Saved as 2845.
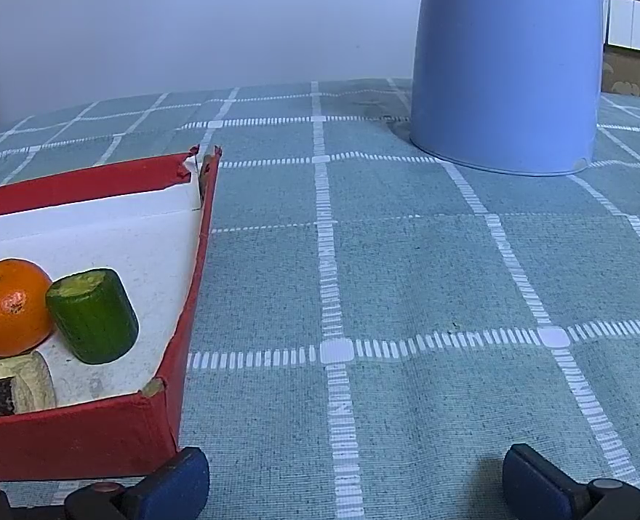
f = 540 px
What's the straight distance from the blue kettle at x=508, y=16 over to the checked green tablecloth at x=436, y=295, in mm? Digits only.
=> 211
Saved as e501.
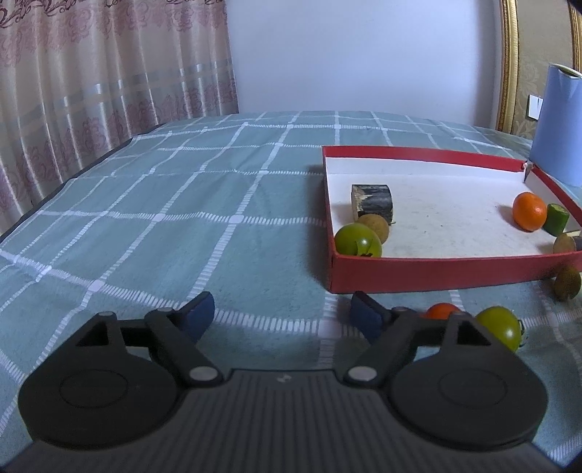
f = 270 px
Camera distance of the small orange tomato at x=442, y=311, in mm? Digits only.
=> 123
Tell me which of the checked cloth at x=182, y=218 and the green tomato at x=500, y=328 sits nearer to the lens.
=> green tomato
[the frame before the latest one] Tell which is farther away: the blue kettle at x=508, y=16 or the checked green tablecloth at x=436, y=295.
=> blue kettle
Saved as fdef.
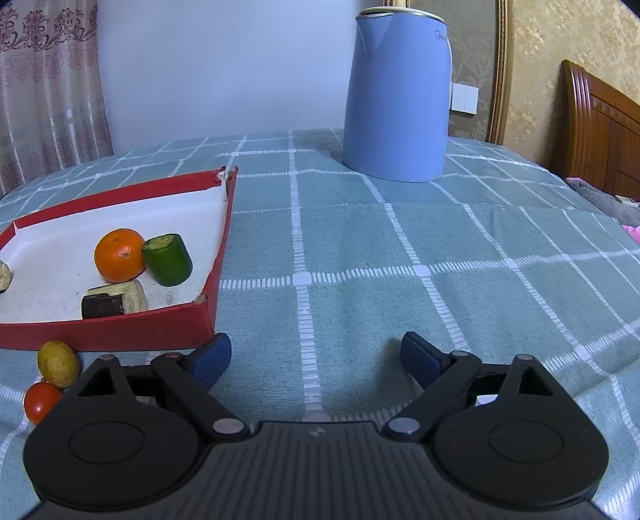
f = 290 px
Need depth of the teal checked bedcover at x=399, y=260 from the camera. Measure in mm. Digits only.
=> 222
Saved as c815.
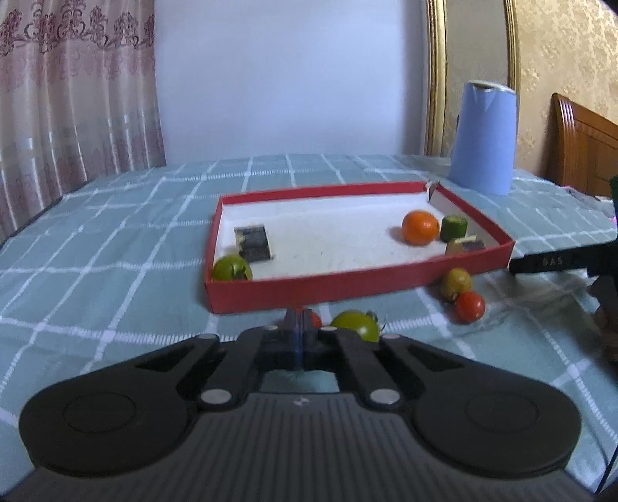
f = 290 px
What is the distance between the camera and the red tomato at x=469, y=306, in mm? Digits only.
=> 196
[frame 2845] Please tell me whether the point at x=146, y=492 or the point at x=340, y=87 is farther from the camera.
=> point at x=340, y=87
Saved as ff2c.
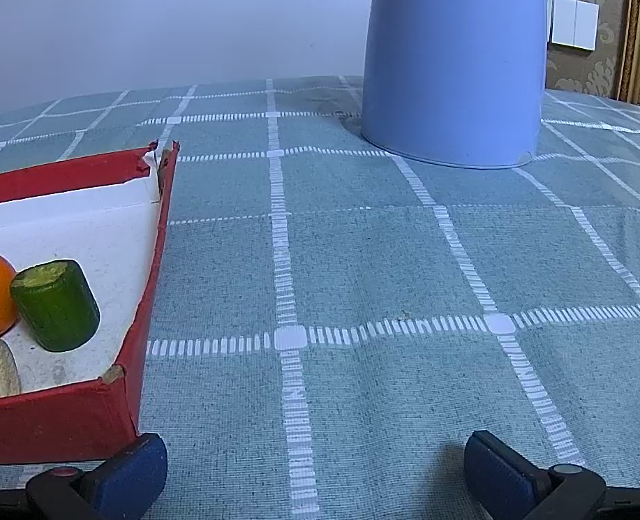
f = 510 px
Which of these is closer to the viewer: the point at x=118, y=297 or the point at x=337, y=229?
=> point at x=118, y=297
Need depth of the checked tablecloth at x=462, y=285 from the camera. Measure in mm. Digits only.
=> 235
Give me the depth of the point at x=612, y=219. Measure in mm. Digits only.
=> 300
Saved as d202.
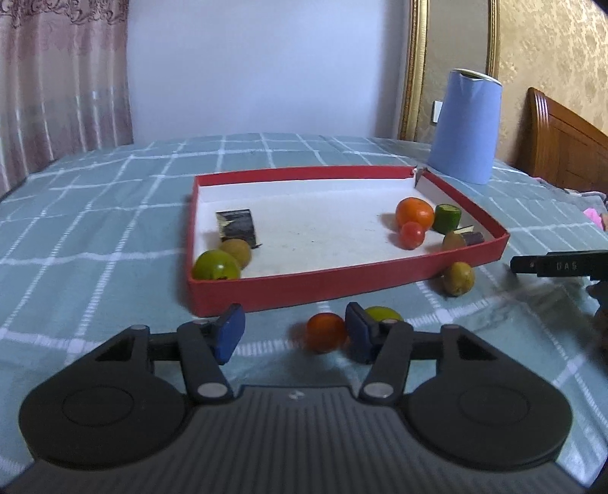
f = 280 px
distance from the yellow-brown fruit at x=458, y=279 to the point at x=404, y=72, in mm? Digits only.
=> 1018
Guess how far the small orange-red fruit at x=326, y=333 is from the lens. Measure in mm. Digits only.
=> 150
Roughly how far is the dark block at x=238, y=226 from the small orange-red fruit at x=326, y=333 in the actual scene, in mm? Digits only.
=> 118
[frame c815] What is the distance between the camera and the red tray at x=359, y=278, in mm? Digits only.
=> 223
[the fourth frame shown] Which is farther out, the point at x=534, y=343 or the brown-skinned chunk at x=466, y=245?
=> brown-skinned chunk at x=466, y=245
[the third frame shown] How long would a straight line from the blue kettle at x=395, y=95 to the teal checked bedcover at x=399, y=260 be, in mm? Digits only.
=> 217
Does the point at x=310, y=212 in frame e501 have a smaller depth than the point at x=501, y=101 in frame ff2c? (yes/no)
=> Yes
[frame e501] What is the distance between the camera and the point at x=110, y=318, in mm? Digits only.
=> 82
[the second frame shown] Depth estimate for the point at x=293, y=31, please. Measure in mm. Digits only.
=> 957
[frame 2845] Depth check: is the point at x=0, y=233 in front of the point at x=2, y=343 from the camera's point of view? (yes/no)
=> No
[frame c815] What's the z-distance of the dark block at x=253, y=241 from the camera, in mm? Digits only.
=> 268
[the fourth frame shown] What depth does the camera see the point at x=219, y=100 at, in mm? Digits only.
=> 1128
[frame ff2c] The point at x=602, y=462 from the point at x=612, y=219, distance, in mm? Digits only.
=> 204
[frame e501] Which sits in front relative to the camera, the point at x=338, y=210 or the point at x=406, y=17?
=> point at x=338, y=210
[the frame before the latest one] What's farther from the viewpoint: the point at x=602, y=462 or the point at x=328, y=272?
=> point at x=328, y=272
